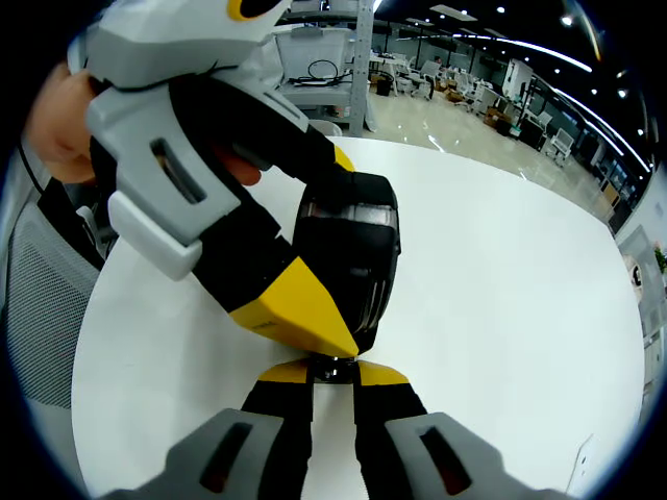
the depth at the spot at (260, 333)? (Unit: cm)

6.9

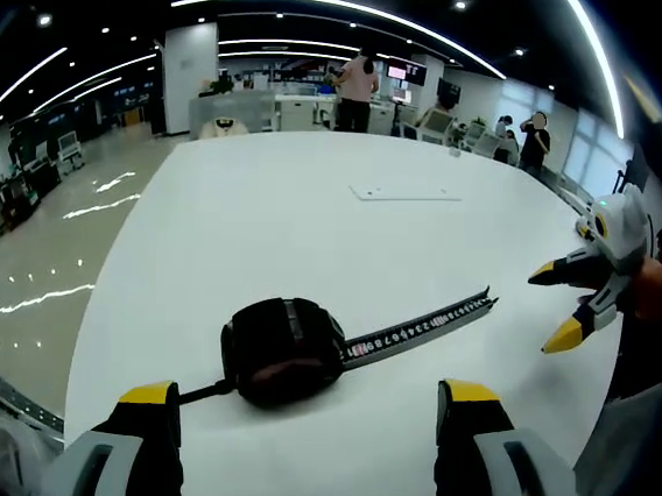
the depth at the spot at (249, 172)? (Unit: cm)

51.7

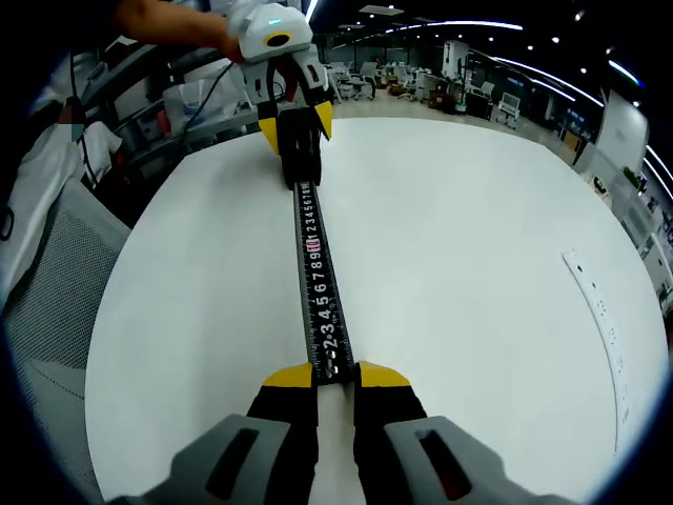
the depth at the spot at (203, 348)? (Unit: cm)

13.3

